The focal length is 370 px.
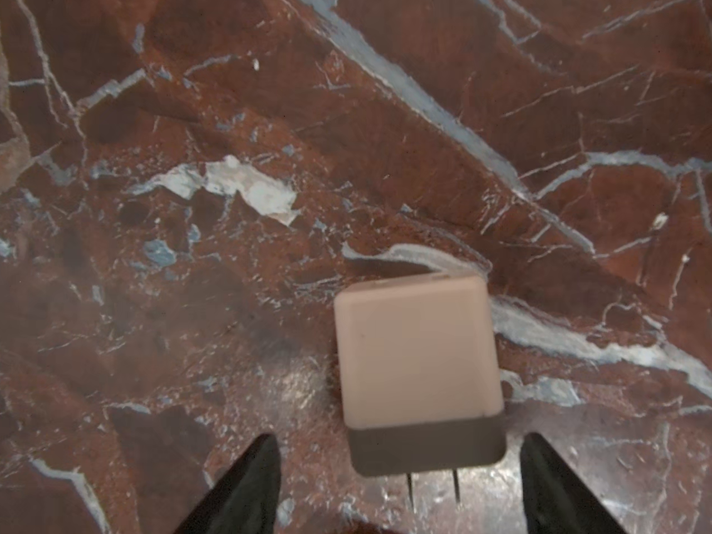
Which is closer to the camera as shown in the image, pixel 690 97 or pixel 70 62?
pixel 690 97

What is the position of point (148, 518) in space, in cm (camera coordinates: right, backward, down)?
(-7.0, -14.4, 8.0)

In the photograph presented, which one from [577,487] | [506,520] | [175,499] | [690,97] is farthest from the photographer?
[175,499]

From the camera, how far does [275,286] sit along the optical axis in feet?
0.415

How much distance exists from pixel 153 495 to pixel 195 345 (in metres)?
0.052

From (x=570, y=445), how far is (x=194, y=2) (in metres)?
0.177

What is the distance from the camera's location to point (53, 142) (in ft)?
0.445

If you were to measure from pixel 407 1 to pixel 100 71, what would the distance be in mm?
102

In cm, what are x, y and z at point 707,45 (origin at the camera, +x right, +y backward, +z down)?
(10.3, -9.5, -6.1)

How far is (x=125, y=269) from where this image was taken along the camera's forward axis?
136 mm

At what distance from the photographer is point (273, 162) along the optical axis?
12.2 centimetres

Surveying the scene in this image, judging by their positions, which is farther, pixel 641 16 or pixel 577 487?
pixel 641 16

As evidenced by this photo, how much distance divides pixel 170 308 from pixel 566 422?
5.23 inches

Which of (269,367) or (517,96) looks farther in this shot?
(269,367)

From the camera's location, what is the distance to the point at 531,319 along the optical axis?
0.112 meters

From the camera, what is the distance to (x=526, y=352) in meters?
0.114

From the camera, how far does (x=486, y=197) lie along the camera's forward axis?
4.37 inches

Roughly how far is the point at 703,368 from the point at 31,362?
220 mm

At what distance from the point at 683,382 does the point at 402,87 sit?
121mm

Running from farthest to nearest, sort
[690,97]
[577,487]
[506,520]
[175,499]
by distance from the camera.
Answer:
1. [175,499]
2. [506,520]
3. [690,97]
4. [577,487]

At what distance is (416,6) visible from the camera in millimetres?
109

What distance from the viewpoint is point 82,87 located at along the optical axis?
132mm

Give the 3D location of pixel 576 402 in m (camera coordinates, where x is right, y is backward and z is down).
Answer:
(0.069, -0.112, 0.040)
